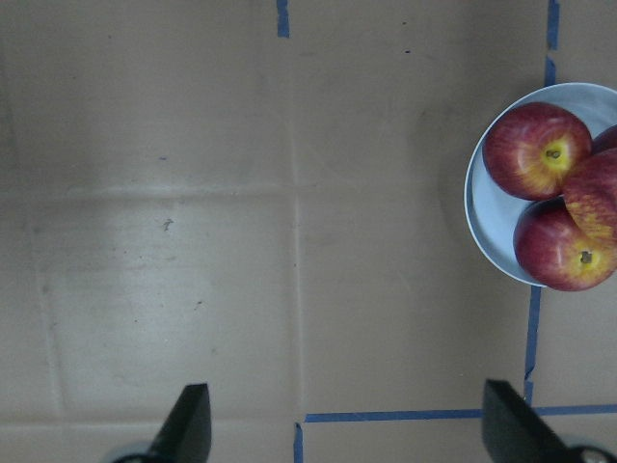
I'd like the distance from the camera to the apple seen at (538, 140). About 33.6 cm
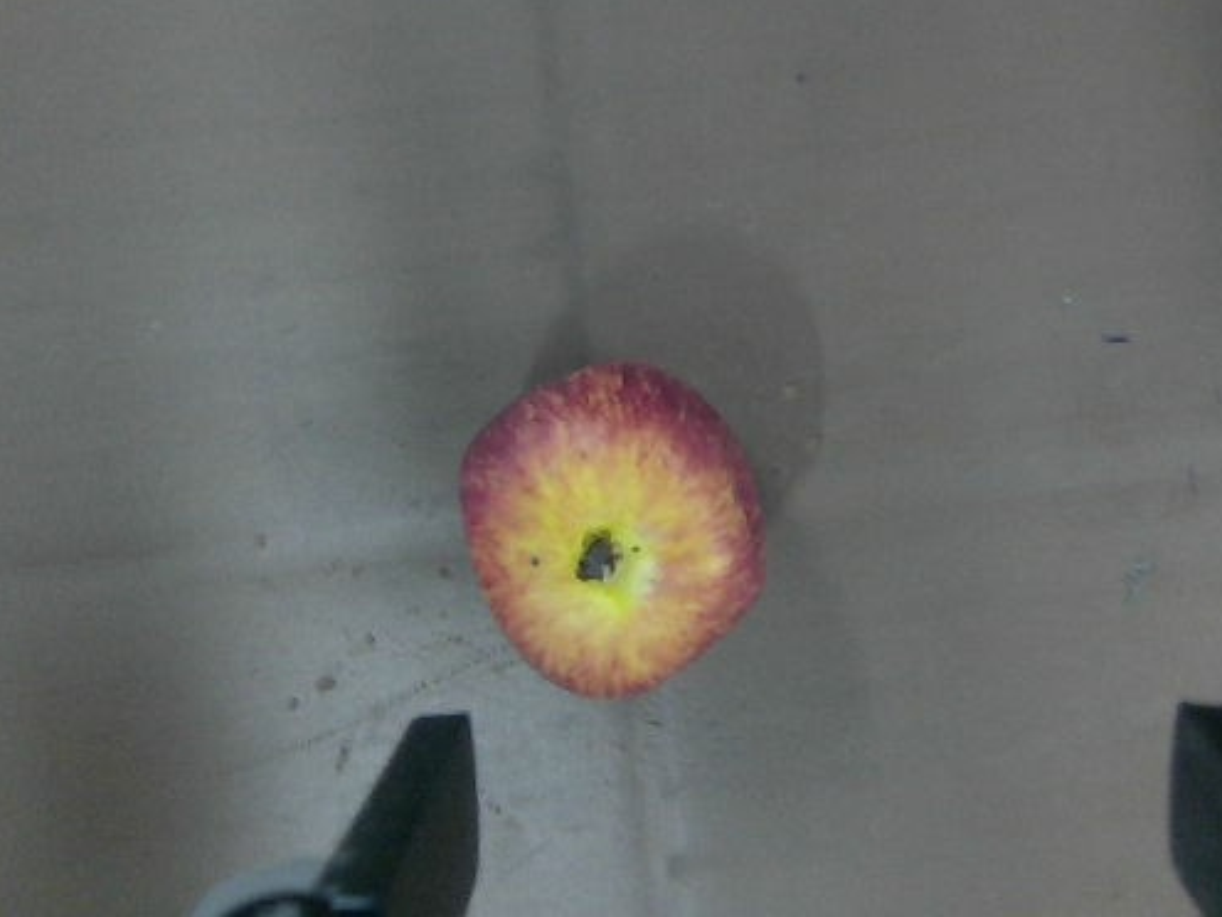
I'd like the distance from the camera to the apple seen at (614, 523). About 22.6 cm
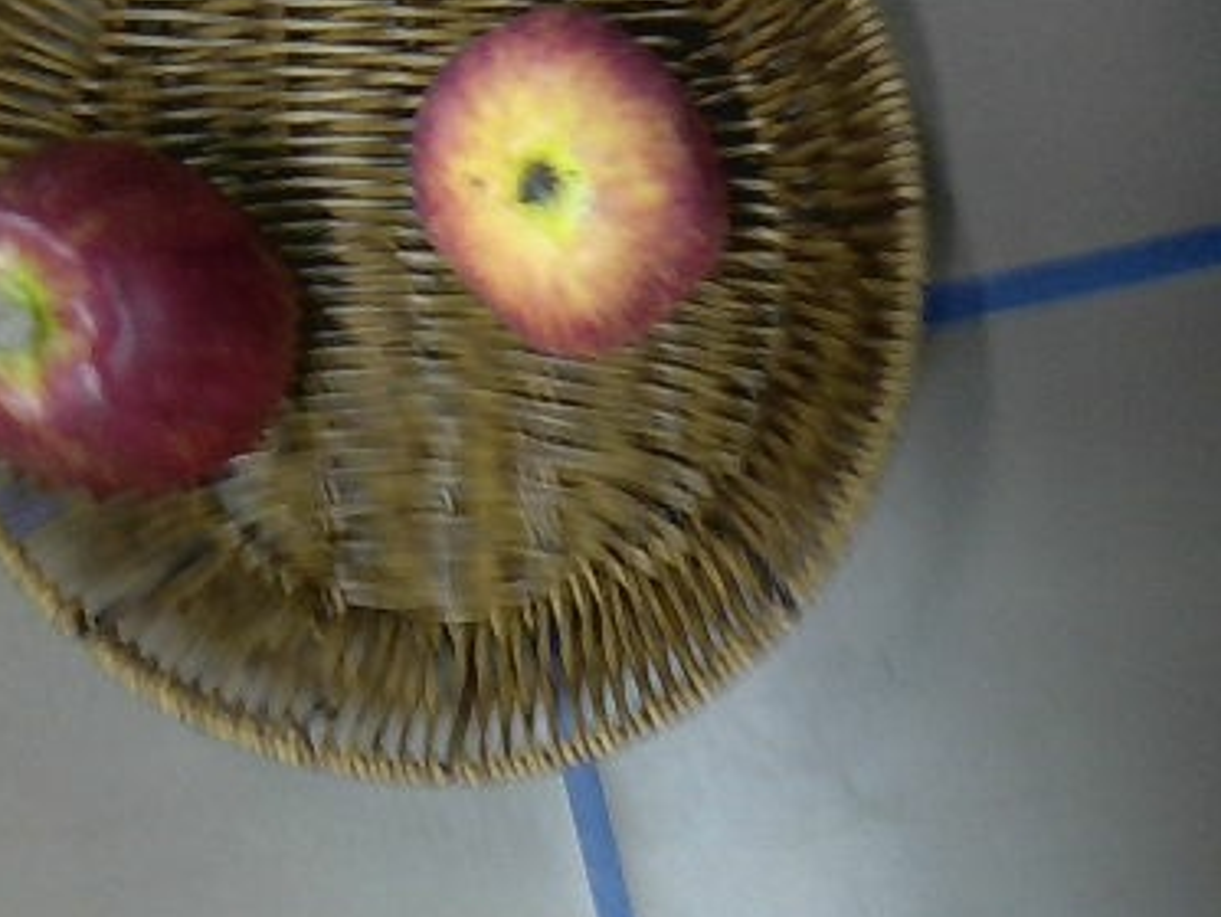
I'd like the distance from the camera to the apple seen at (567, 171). About 32.5 cm
